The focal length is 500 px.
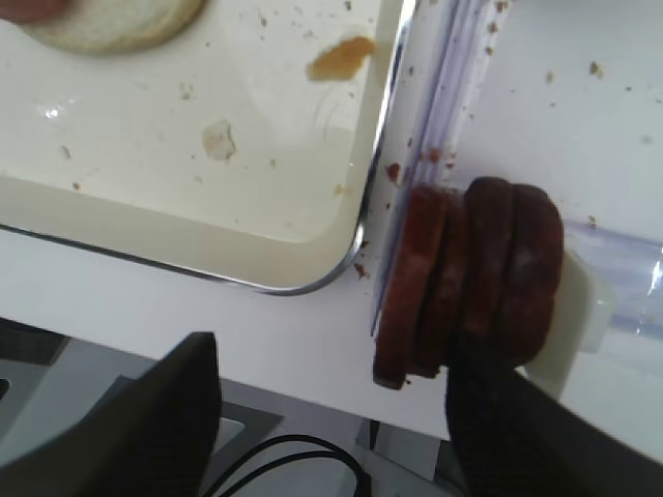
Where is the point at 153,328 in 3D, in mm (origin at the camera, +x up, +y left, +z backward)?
(-41, 78, -220)

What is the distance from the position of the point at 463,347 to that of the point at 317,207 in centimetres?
9.3

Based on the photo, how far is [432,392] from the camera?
0.684 ft

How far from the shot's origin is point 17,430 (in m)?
0.42

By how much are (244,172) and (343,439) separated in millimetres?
321

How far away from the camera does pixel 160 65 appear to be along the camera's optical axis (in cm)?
17.9

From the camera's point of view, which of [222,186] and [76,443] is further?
[222,186]

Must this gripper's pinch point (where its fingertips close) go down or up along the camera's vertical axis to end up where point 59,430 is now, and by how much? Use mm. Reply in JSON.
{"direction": "down", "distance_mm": 134}

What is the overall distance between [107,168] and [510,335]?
15.6 centimetres

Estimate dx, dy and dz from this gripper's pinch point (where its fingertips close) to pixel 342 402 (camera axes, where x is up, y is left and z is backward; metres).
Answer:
(-0.040, -0.004, -0.098)

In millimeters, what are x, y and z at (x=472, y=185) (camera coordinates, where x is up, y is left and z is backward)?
(13, -39, -143)

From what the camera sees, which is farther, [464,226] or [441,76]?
[441,76]

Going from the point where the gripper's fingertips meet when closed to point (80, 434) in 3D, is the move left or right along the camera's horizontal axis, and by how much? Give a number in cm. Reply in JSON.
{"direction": "left", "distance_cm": 3.8}

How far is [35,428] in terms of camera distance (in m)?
0.43

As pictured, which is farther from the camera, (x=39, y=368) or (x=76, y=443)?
(x=39, y=368)

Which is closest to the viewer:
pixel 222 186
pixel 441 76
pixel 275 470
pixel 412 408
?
pixel 441 76

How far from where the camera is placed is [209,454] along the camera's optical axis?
0.11 meters

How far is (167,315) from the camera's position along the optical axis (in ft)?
0.71

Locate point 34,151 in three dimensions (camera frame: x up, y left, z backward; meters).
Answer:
(0.032, 0.116, -0.198)

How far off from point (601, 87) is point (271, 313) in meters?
0.14

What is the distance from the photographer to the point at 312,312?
0.673 ft

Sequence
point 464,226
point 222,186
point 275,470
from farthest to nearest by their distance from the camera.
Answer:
point 275,470 → point 222,186 → point 464,226

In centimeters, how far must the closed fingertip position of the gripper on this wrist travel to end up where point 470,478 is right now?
3.6

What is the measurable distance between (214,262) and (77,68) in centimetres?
8.6

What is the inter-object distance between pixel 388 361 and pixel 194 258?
3.36 inches

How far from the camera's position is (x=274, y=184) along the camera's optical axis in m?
0.19

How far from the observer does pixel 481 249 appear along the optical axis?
128mm
